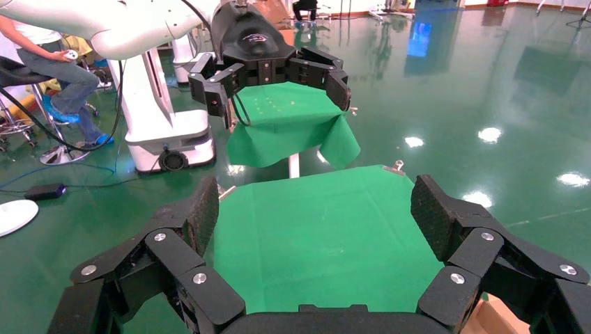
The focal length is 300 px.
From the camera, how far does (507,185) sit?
5.296 ft

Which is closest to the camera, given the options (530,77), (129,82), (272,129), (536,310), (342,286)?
(536,310)

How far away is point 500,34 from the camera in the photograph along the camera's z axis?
4.12 meters

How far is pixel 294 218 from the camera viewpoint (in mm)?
781

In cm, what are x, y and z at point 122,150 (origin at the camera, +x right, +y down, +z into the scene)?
(-132.3, -14.9, 228.3)

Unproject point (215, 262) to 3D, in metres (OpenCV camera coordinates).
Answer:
(-0.183, 0.205, 0.672)

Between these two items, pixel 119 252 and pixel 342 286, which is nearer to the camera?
pixel 119 252

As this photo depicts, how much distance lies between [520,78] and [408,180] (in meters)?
2.79

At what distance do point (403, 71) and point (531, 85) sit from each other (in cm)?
112.4

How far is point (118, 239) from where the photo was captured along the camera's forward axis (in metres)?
1.54

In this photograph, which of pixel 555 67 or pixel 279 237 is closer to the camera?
pixel 279 237

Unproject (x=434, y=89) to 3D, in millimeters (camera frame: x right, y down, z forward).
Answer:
(1224, -725, 2702)

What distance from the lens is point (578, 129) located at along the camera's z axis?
2.08m

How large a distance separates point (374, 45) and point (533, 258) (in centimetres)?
424.2

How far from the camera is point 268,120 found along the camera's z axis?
1.30 meters

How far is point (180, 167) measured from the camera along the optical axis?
2.02m

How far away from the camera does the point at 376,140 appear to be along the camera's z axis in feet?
6.70

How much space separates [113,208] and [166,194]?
28.9 cm

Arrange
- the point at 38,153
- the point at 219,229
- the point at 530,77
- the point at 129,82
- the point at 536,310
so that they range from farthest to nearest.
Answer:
the point at 530,77 → the point at 38,153 → the point at 129,82 → the point at 219,229 → the point at 536,310

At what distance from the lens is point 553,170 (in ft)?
5.59

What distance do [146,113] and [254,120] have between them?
943 mm

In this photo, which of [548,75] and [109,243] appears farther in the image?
[548,75]

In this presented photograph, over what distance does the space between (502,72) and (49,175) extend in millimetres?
3971
